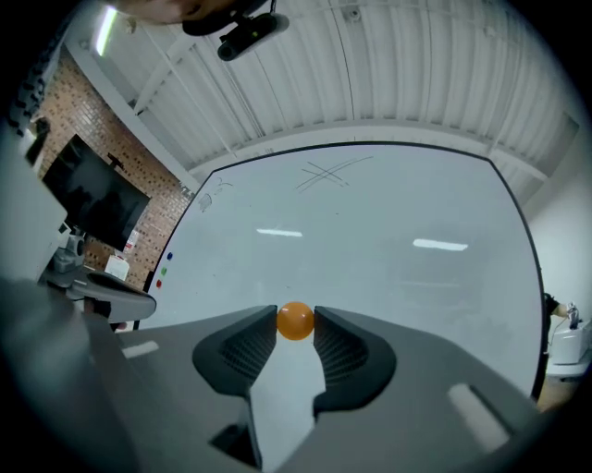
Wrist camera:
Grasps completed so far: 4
### How far back from the lens is the surface at (408, 153)? Report lengths in cm.
~30.0cm

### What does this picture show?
It shows a gripper pinching a small orange ball, seen through a wide-angle lens in a room with a big whiteboard.

### Along the viewing direction, how far away is the surface at (283, 121)? Report lengths in cm.
~150.5cm

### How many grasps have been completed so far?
4 grasps

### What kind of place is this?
An indoor workspace or lab

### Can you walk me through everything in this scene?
A robot gripper with two dark ribbed fingers holds a small orange ball in front of a large whiteboard that has a few faint scribbles near its top. To the left are a brick-patterned wall with a dark screen on it and some grey and white equipment. Overhead is a white ribbed ceiling, and a bit of white equipment shows at the right edge.

### Which one is farther, camera-wise: the surface at (396, 124) or the point at pixel (296, 321)?
the surface at (396, 124)

